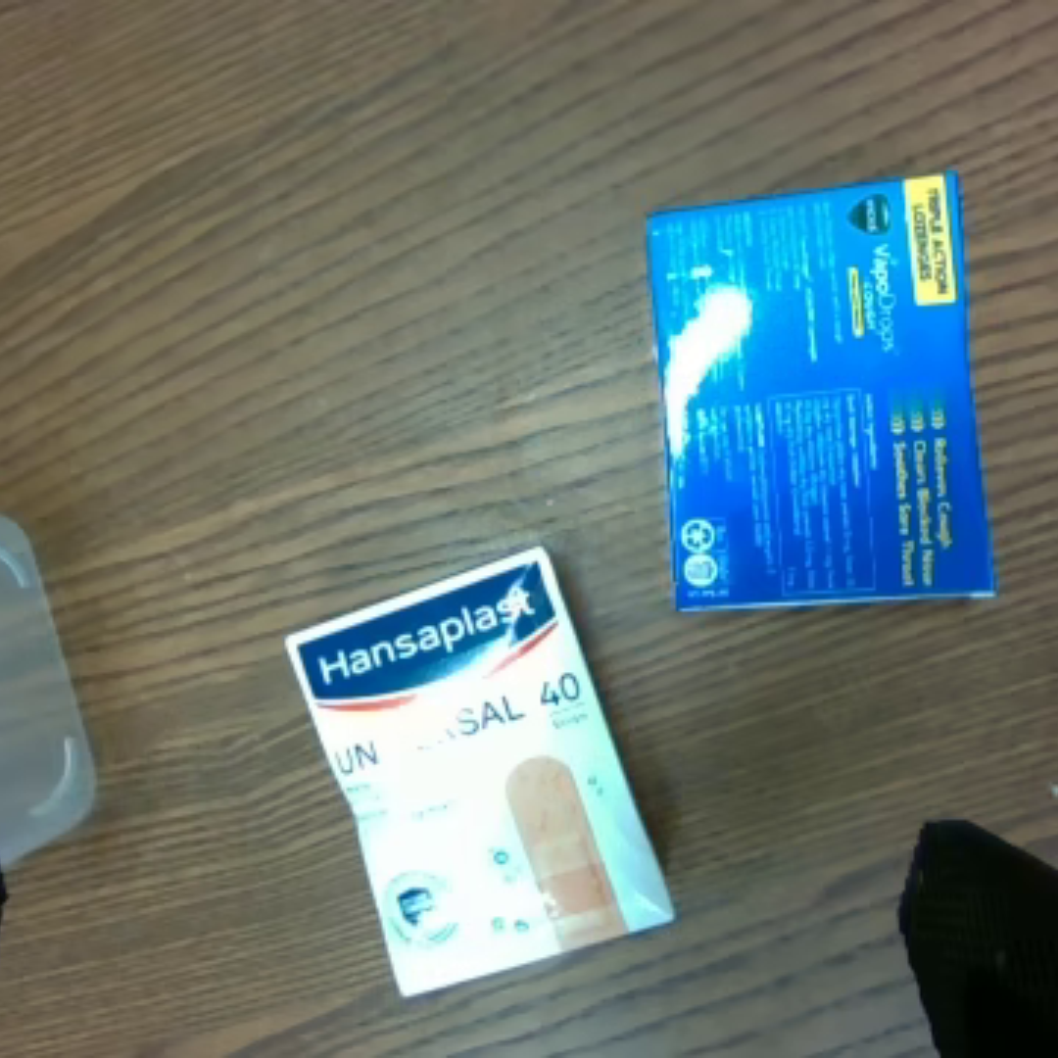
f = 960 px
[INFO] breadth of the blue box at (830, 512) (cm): 8
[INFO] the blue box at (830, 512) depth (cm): 25
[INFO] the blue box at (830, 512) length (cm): 11
